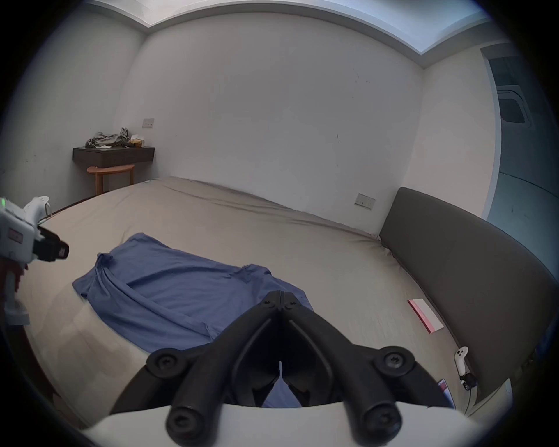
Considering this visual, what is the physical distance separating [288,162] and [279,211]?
38.7cm

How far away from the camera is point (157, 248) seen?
470mm

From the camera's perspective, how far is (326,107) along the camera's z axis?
103.1 cm

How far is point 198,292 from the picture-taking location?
1.264ft

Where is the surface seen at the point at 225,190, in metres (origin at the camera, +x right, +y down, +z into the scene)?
(-0.431, -0.269, 1.272)

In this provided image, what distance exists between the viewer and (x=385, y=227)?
4.076 ft

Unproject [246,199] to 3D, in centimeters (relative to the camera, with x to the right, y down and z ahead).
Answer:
(-24.4, -18.3, 121.5)

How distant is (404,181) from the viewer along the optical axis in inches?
45.12

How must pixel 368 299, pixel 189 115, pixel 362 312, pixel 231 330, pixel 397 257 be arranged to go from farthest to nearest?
pixel 189 115 → pixel 397 257 → pixel 368 299 → pixel 362 312 → pixel 231 330

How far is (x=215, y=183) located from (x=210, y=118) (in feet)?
1.853

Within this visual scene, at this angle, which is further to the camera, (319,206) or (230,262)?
(319,206)

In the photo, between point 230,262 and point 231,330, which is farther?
point 230,262

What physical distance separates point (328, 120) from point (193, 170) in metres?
1.198

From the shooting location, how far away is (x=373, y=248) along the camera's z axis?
1.052 metres

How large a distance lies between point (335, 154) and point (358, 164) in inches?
7.93

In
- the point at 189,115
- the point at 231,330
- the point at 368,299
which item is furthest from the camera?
the point at 189,115

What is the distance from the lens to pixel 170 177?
4.154 feet

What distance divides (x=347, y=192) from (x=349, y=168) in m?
0.200

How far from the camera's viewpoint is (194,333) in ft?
0.908

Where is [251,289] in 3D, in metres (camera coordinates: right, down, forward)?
(-0.081, 0.191, 0.454)

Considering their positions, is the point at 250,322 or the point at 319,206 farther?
the point at 319,206

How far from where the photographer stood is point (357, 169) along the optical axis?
3.883ft

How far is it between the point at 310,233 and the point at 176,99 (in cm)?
165.7
